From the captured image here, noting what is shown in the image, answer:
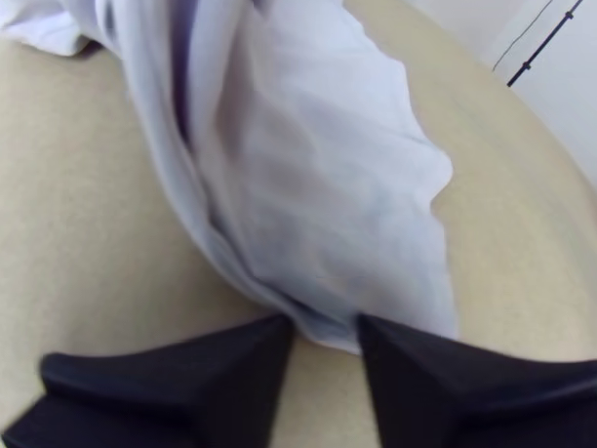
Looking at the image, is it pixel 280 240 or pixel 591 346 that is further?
pixel 591 346

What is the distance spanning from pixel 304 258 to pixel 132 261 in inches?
2.71

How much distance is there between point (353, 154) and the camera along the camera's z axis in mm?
182

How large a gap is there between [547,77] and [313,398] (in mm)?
1507

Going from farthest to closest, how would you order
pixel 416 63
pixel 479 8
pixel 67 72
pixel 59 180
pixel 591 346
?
pixel 479 8 > pixel 416 63 > pixel 591 346 > pixel 67 72 > pixel 59 180

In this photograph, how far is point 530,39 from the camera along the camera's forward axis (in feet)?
3.19

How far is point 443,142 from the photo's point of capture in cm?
24.2

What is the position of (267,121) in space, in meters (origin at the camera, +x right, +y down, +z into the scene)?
(-0.017, -0.054, 0.171)

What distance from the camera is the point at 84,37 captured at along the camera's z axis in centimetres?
15.5

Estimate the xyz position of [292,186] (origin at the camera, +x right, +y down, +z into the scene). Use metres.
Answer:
(-0.003, -0.017, 0.156)

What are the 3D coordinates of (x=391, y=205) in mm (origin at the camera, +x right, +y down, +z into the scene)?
(48, -10, 172)

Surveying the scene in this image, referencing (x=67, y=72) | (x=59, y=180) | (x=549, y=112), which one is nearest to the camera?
(x=59, y=180)

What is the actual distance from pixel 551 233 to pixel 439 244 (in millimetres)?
175

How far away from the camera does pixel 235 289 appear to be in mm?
123

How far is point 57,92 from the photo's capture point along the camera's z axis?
0.14 meters

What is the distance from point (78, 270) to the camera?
0.339 ft

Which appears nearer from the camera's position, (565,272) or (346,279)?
(346,279)

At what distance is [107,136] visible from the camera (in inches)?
5.41

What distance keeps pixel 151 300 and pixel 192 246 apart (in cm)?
2.7

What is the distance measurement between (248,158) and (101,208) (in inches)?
2.77

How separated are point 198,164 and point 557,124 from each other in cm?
155.4

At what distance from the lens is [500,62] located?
1.12m

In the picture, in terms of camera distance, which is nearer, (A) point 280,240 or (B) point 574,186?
(A) point 280,240
